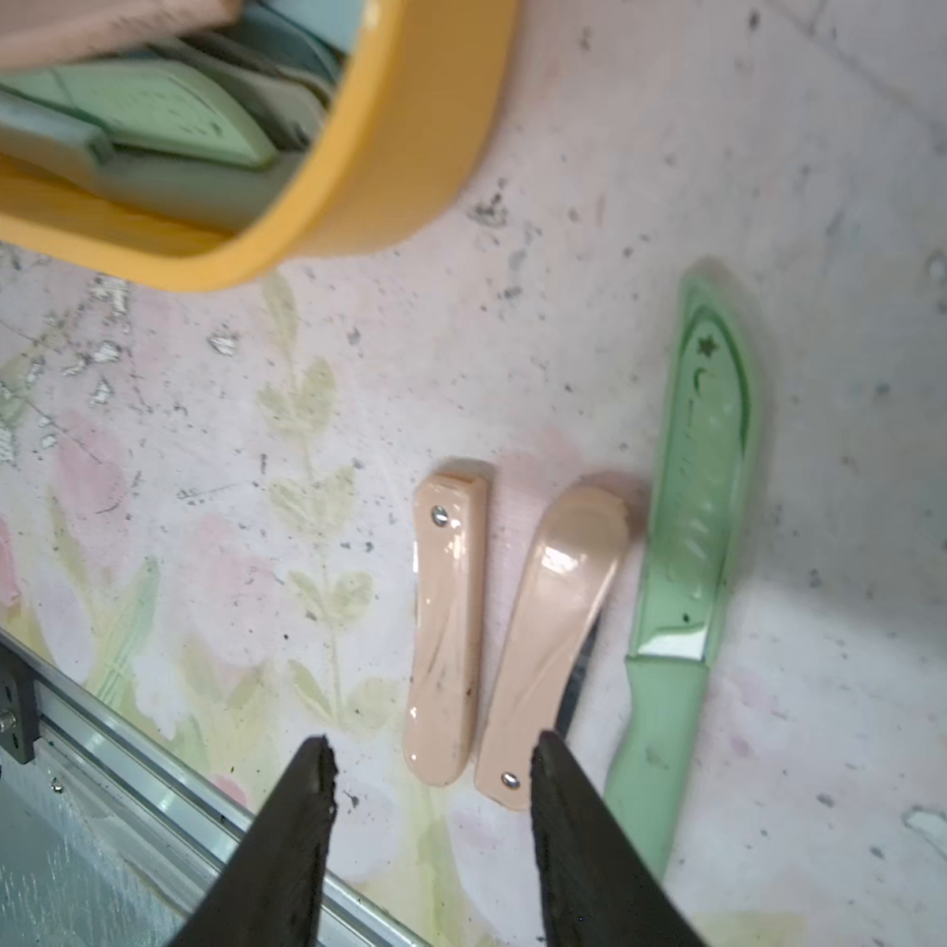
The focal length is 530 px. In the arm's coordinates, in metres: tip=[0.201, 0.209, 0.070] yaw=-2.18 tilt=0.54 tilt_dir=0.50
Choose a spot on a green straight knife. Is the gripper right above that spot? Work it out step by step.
Green straight knife: pixel (690, 558)
Spot straight below the gripper: (526, 621)
Gap right in the picture ≈ 0.037 m
Gap up in the picture ≈ 0.024 m
Picture right, in the arm's axes = (cos(yaw), sin(yaw)) = (cos(-2.18), sin(-2.18)) = (-0.572, -0.820)
Picture up, in the arm's axes = (-sin(yaw), cos(yaw)) = (0.820, -0.572)
Move = gap right × picture right + gap up × picture up = 0.037 × (-0.572, -0.820) + 0.024 × (0.820, -0.572) = (-0.001, -0.044) m
Goal = tip + move = (0.201, 0.209) + (-0.001, -0.044) = (0.200, 0.165) m
Distance to move = √((-0.001)² + (-0.044)²) = 0.044 m
Lined up (within 0.02 m)? 0.044 ≥ 0.02, so no
